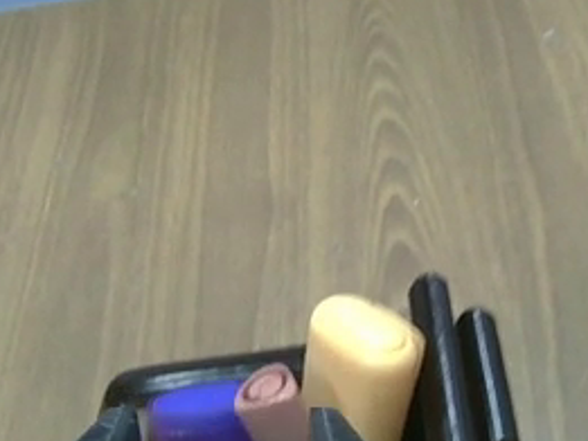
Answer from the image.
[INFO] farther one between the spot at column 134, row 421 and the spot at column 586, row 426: the spot at column 586, row 426
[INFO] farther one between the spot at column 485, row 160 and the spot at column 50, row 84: the spot at column 50, row 84
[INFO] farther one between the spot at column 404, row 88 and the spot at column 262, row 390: the spot at column 404, row 88
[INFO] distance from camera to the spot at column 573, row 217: 14.9 inches
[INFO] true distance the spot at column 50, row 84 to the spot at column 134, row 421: 15.6 inches
